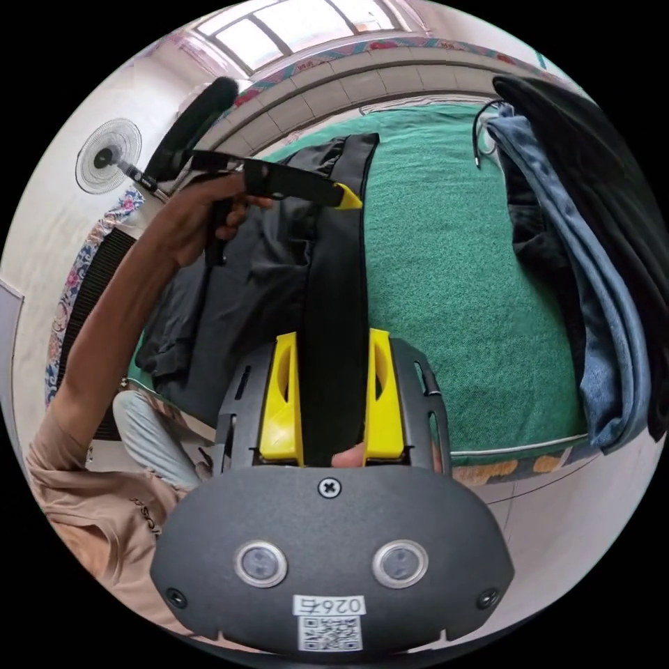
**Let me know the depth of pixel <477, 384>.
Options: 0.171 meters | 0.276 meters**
0.171 meters

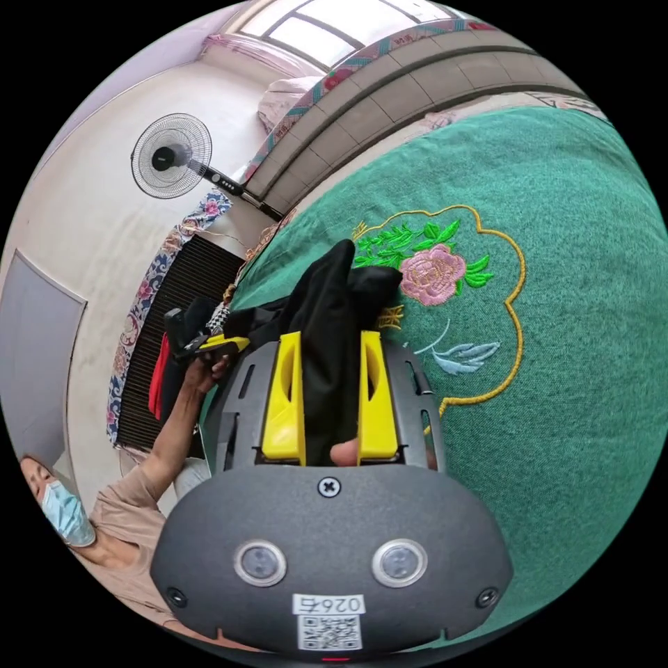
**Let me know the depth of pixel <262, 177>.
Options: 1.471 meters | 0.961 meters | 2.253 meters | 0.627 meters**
1.471 meters

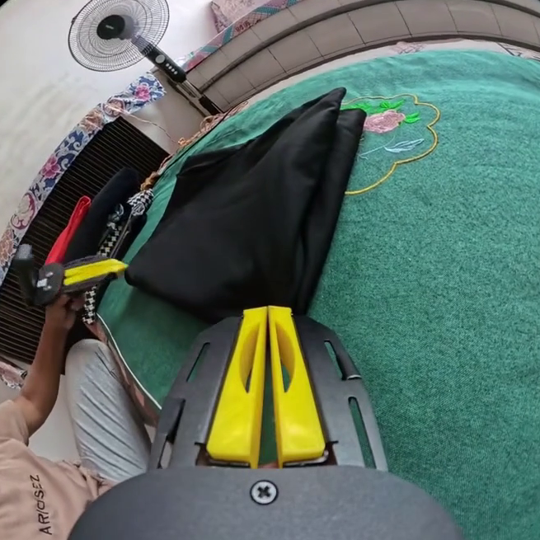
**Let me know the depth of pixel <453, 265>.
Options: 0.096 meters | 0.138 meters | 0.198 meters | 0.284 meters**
0.198 meters

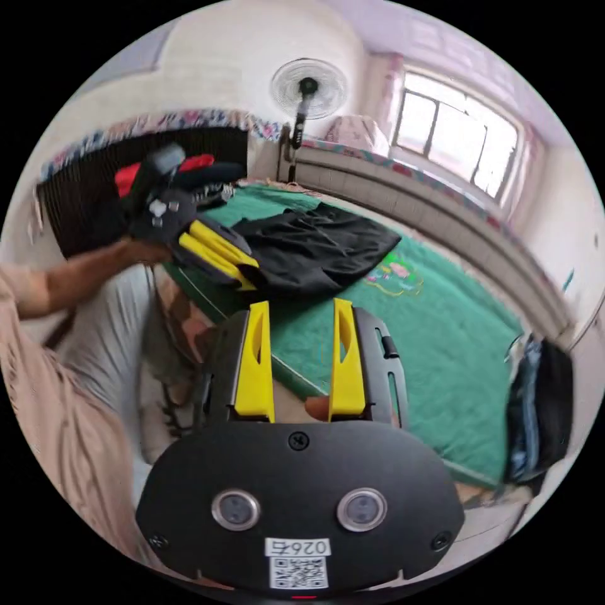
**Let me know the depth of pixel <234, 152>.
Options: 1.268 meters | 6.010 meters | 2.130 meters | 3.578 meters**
1.268 meters

